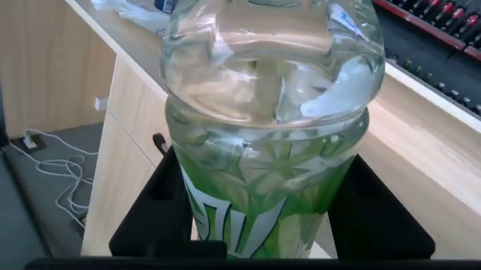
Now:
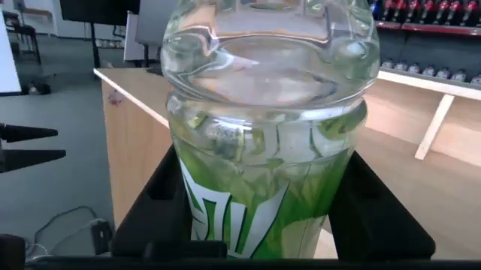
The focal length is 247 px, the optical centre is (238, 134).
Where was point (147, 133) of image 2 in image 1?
[53, 22]
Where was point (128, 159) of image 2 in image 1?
[22, 48]
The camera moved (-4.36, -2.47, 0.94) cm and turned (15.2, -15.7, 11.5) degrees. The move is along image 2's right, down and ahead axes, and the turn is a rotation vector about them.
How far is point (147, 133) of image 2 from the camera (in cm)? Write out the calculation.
Same point in image 1: (53, 22)
Lens distortion: small
With the camera's turn undone = (53, 22) rotated by (-15.2, 15.7, -11.5) degrees = (141, 129)
Shift in x = 141 - 147 = -6 px, too small to triangulate
Depth ≈ 124.7 cm
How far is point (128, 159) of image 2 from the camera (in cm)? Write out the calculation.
Same point in image 1: (22, 48)
Lens distortion: small
With the camera's turn undone = (22, 48) rotated by (-15.2, 15.7, -11.5) degrees = (121, 154)
Shift in x = 121 - 128 = -7 px, too small to triangulate
Depth ≈ 123.5 cm
